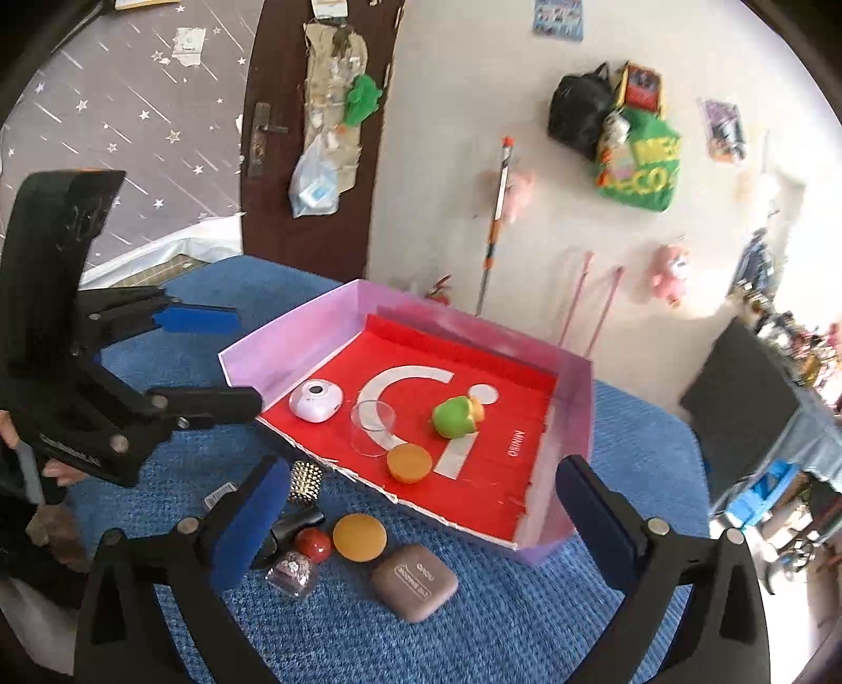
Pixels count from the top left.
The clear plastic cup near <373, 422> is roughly 1.6 inches across.
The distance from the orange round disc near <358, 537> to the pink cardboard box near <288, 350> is 8.6 inches.
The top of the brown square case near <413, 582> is 0.7 inches above the table.
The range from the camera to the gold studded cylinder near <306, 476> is 8.8 inches.
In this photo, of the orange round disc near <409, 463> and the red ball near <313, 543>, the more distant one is the orange round disc.
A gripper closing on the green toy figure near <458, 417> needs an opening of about 1.9 inches.
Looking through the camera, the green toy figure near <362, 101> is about 35.3 inches away.
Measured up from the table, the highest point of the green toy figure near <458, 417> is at 1.6 inches.
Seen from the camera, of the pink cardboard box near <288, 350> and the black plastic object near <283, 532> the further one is the pink cardboard box.
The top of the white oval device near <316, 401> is 1.0 inches above the table.
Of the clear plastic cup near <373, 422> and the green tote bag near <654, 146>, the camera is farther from the green tote bag.
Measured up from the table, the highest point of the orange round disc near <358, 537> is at 0.7 inches.
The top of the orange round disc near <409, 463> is 0.7 inches above the table.
